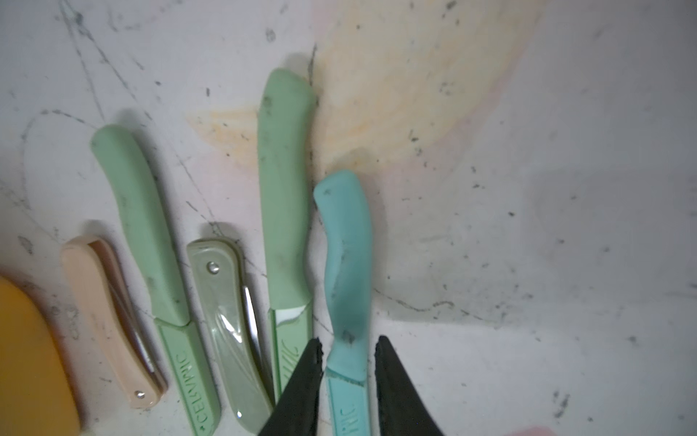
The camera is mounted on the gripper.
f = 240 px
Lateral offset, tool tip to the grey-green folding knife at x=226, y=321? Answer: Left 5.4 cm
For alignment with the green knife at x=287, y=196, is a left correction of the hand required? Answer yes or no. Answer: Yes
How far into the scene is the pink folding knife at x=105, y=317, counting from the camera? Answer: Approximately 12.3 cm
How far must I push the gripper forward so the fingertips line up with the teal fruit knife at x=347, y=245? Answer: Approximately 1.2 cm
To line the tool tip up with the green knife at x=287, y=196, do you move up or down in the image? Answer: Up
